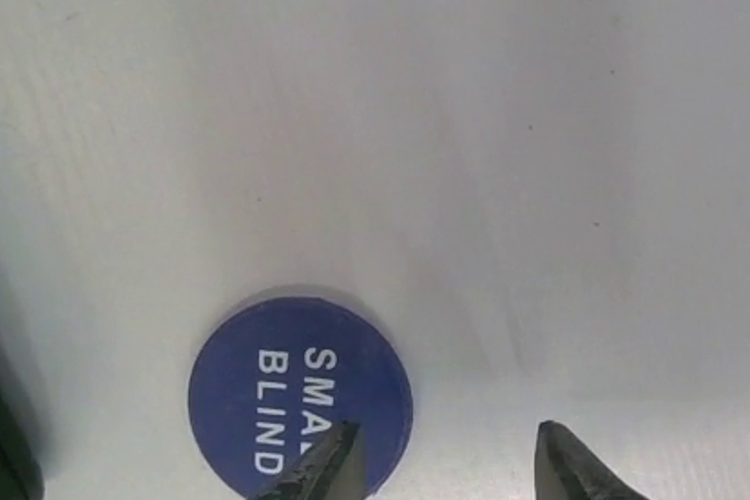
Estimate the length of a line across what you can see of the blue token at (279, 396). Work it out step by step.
Actual span ~ 4.7 cm
Edge pixels: (188, 399), (409, 393)
Apparent span = sqrt((409 - 188)**2 + (399 - 393)**2) = 221 px
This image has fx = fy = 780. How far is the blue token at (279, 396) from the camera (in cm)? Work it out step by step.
Distance from the camera = focal length * actual span / apparent span = 780 * 4.7 / 221 = 16.6 cm
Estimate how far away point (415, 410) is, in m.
0.164
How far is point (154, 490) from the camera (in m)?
0.173
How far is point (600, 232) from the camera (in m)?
0.153
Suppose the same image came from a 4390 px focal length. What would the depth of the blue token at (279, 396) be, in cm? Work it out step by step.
Distance from the camera = focal length * actual span / apparent span = 4390 * 4.7 / 221 = 93.4 cm
